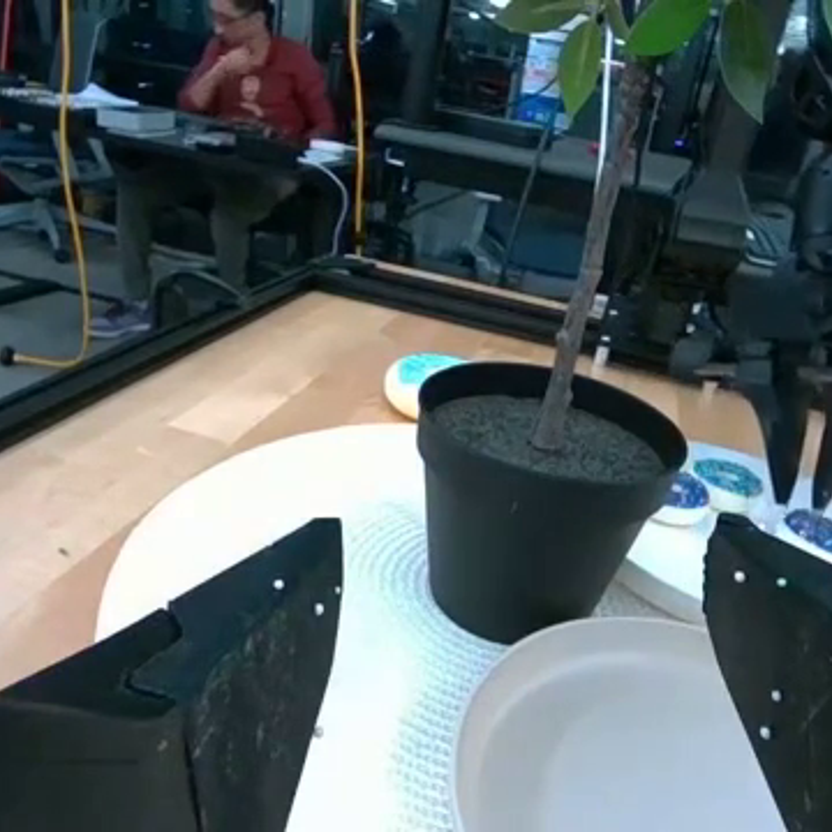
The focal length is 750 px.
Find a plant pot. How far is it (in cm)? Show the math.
Position in the image: (532, 530)
Edges: (426, 502), (662, 502)
Span in the image = 662 - 426 = 236 px
Real span ~ 10.0 cm
Depth = focal length * real span / span in the image = 750 * 10.0 / 236 = 31.8 cm
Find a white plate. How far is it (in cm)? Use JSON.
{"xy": [604, 747], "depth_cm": 29.4}
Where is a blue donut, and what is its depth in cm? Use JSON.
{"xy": [805, 521], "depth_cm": 45.3}
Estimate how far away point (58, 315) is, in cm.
271.9
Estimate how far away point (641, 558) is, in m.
0.39
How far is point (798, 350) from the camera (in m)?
0.43
